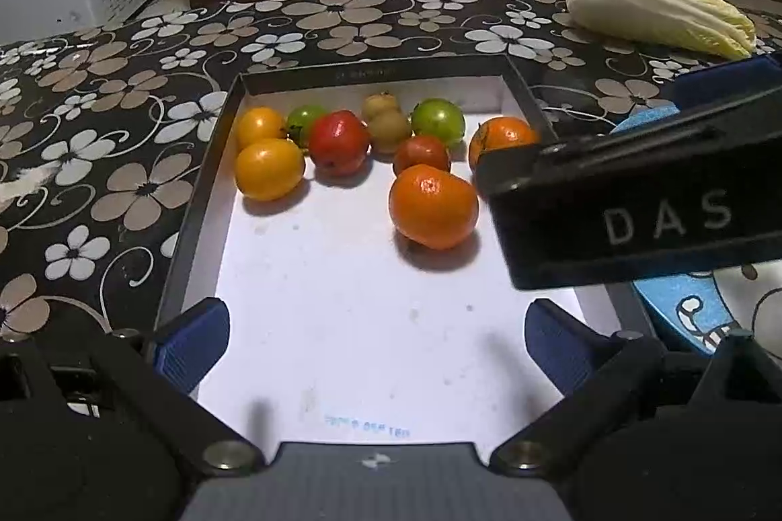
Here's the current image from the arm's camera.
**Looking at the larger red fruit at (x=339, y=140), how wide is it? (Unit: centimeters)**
about 3.4 cm

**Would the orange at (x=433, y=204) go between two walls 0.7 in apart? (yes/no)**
no

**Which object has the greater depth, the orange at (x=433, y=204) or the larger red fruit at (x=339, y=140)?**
the larger red fruit

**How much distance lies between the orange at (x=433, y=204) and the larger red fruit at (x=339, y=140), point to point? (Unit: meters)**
about 0.076 m

